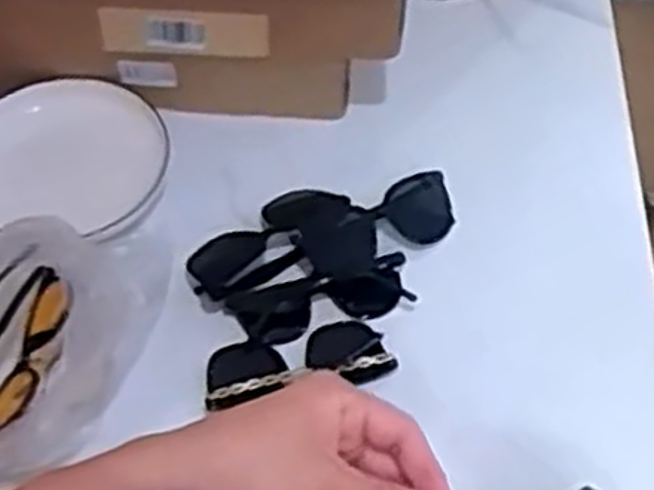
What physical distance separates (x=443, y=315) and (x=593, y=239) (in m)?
0.146

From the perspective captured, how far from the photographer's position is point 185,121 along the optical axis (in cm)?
92.0

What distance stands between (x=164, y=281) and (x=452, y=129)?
0.966 ft

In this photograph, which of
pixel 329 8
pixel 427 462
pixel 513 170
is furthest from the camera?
pixel 513 170

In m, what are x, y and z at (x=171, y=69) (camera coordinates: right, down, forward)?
(-0.135, -0.152, 0.882)

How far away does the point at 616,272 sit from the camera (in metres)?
0.832

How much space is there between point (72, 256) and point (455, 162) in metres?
0.353

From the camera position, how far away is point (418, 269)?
2.729ft

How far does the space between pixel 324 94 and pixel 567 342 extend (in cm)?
29.8

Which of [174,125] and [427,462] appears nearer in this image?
[427,462]

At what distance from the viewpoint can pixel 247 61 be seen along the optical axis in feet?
2.865

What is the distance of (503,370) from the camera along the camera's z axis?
78.7cm

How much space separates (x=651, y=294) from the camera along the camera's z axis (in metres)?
0.815

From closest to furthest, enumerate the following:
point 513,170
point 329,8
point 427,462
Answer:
point 427,462
point 329,8
point 513,170

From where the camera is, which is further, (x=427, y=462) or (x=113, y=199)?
(x=113, y=199)

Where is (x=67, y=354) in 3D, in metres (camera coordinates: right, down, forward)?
(-0.186, 0.078, 0.737)

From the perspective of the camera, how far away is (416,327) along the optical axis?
2.639 ft

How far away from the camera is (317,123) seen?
0.922m

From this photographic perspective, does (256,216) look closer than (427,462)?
No

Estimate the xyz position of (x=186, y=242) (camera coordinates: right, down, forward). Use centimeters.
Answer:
(-11.5, -0.2, 84.4)

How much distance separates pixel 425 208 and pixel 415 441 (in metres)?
0.388

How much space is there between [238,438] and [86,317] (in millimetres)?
282

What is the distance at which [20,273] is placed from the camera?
2.452 feet
